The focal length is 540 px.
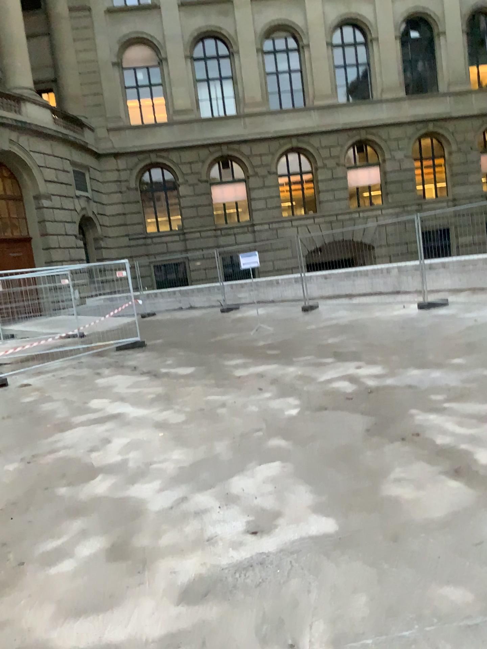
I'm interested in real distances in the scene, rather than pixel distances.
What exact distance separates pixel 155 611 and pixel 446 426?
272cm

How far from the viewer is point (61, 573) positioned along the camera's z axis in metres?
2.75

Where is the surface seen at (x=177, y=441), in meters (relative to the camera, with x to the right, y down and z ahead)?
(-0.57, 1.10, 4.77)

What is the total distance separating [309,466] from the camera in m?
3.76

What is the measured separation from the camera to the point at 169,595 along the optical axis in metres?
2.43

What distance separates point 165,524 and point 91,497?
0.83 m

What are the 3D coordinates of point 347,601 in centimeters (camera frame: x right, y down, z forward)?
(43, 117, 222)

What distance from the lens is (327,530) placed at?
2834 millimetres

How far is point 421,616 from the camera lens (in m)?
2.07

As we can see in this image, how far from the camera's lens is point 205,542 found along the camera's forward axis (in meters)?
2.86

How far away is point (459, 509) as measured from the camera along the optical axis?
2861 millimetres

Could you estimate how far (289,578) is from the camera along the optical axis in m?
2.44

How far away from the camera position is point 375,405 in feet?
16.2

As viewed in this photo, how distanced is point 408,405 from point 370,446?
3.19 feet

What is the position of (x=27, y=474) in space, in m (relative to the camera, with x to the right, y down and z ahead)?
(-1.75, 1.28, 4.38)
